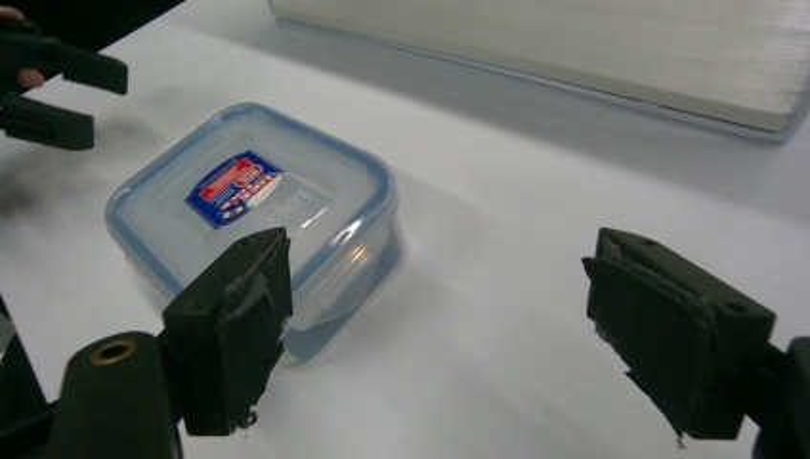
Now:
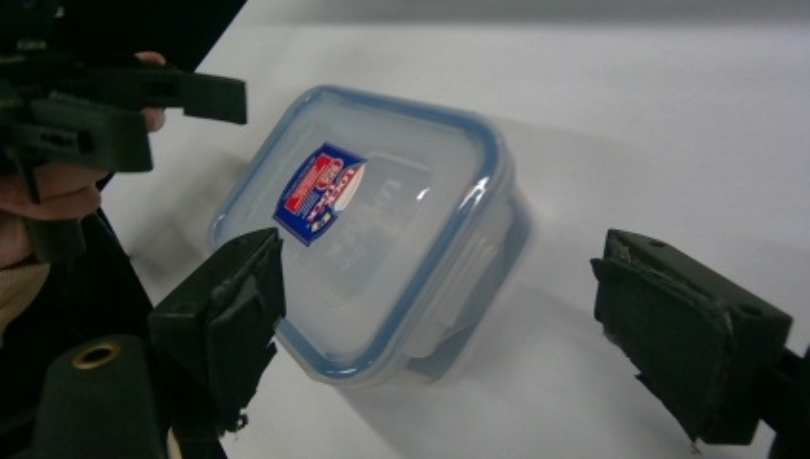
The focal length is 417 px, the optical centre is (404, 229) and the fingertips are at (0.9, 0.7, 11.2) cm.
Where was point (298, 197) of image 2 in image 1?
[214, 189]
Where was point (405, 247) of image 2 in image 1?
[302, 245]
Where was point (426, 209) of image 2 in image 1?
[325, 219]
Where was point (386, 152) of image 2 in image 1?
[301, 169]
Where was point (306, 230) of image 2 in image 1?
[217, 216]
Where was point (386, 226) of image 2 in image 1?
[290, 226]
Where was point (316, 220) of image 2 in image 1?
[228, 210]
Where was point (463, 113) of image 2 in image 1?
[368, 154]
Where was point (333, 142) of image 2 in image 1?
[256, 151]
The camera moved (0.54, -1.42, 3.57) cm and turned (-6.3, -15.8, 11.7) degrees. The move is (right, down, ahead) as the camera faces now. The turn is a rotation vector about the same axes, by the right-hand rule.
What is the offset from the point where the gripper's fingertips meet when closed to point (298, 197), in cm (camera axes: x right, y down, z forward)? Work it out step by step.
In image 1: (214, 189)
Lens distortion: small
Without the rotation = (214, 189) rotated by (6.3, 15.8, -11.7) degrees = (330, 173)
Disparity in x = 330 - 298 = 32 px
Pixels from centre = 330 - 404 = -74 px
Depth = (focal length * move right - pixels from centre * move ahead) / disparity = (417 * 0.54 - (-74) * 3.57) / 32 = (225.18 - (-264.18)) / 32 = 489.36 / 32 = 15.3 cm
Right of the camera = (x - centre x) * depth / focal length = (298 - 404) * 15.3 / 417 = -3.9 cm
Down from the camera = (y - centre y) * depth / focal length = (197 - 229) * 15.3 / 417 = -1.2 cm
Offset = (right, down, depth) - fingertips = (-3.9, -1.2, 15.3) - (0.9, 0.7, 11.2) = (-4.8, -1.9, 4.1) cm
Between the fingers? no
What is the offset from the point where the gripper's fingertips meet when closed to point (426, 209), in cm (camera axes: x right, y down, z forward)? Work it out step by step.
In image 1: (325, 219)
Lens distortion: small
Without the rotation = (325, 219) rotated by (6.3, 15.8, -11.7) degrees = (435, 178)
Disparity in y = 178 - 209 = -31 px
Pixels from centre = 178 - 229 = -51 px
Depth = (focal length * move down - pixels from centre * move ahead) / disparity = (417 * (-1.42) - (-51) * 3.57) / (-31) = (-592.14 - (-182.07)) / (-31) = -410.07 / (-31) = 13.2 cm
Right of the camera = (x - centre x) * depth / focal length = (426 - 404) * 13.2 / 417 = 0.7 cm
Down from the camera = (y - centre y) * depth / focal length = (209 - 229) * 13.2 / 417 = -0.6 cm
Offset = (right, down, depth) - fingertips = (0.7, -0.6, 13.2) - (0.9, 0.7, 11.2) = (-0.2, -1.3, 2.0) cm
Between the fingers? no
